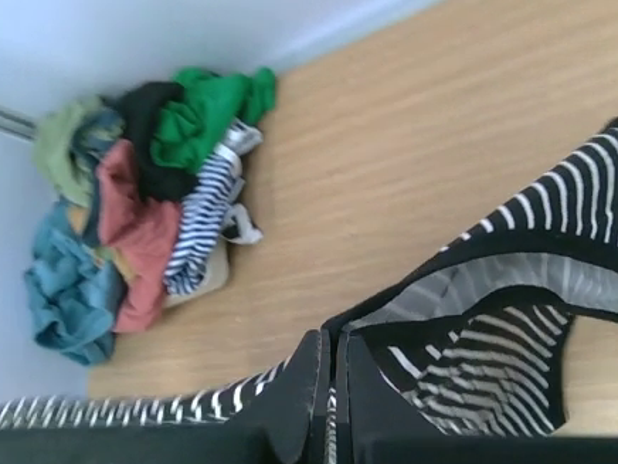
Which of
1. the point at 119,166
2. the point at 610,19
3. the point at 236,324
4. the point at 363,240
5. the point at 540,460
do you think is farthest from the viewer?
the point at 236,324

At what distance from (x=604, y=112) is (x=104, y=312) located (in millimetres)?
655

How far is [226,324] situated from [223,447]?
69.1cm

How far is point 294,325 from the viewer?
637 mm

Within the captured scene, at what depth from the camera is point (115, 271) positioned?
0.753 m

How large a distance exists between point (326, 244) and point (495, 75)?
0.252 m

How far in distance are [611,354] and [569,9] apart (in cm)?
32.0

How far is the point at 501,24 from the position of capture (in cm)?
55.9

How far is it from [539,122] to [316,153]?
265mm

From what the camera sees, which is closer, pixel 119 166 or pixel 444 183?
pixel 444 183

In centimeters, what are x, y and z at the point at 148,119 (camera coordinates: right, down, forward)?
(-18.5, -12.8, 66.2)

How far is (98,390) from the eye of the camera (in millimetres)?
848

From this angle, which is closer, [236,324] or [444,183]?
[444,183]

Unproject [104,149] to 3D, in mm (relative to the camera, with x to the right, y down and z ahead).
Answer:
(-236, -94, 663)

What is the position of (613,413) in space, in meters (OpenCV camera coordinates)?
(0.239, 0.142, 0.411)

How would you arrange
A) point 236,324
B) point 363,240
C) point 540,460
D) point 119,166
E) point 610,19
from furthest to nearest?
1. point 236,324
2. point 119,166
3. point 363,240
4. point 610,19
5. point 540,460

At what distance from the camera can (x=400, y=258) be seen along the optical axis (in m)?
0.569

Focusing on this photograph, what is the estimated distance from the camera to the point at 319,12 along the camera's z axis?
2.212 feet

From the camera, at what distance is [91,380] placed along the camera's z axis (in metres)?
0.868

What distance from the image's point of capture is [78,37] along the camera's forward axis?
72.6 cm

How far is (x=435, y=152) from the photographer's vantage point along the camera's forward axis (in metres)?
0.572

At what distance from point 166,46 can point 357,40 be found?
0.248m

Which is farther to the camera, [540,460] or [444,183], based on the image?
[444,183]
